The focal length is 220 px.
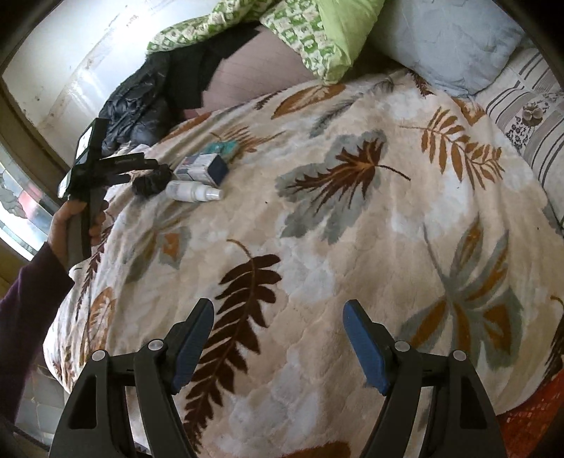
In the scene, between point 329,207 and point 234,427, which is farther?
point 329,207

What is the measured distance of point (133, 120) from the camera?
453mm

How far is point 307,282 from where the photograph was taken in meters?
0.165

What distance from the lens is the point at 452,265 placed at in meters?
0.126

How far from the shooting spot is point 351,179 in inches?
8.07

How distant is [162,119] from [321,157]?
0.505 m

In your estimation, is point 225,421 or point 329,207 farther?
point 329,207

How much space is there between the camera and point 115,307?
0.228 meters

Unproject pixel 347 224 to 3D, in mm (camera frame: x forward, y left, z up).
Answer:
(179, -59, 16)

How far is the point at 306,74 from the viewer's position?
421 mm

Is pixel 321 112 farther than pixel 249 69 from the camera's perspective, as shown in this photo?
No

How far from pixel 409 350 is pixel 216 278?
0.558ft

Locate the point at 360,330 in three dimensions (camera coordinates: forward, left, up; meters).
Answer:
(0.088, -0.037, -0.039)

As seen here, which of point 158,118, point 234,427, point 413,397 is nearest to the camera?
point 413,397

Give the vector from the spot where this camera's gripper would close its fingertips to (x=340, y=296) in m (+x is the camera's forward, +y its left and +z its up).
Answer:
(0.019, -0.043, -0.002)

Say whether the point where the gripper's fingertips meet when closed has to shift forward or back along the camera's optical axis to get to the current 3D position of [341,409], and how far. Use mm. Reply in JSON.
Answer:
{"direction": "back", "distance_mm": 23}

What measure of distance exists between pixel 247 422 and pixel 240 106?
0.584 m

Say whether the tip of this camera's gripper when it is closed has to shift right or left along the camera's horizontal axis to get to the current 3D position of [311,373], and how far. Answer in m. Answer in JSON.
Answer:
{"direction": "right", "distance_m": 0.021}

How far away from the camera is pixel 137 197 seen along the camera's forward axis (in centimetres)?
34.6

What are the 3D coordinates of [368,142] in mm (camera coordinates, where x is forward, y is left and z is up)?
(221, -106, 119)

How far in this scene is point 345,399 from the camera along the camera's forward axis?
4.30 inches

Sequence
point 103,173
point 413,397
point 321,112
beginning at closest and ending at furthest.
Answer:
1. point 413,397
2. point 103,173
3. point 321,112

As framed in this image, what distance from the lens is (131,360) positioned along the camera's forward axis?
0.064m

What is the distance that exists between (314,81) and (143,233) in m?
0.494

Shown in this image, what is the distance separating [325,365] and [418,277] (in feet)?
0.301

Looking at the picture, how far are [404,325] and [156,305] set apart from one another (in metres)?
0.237

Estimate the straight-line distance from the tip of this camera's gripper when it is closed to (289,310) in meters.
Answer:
0.032
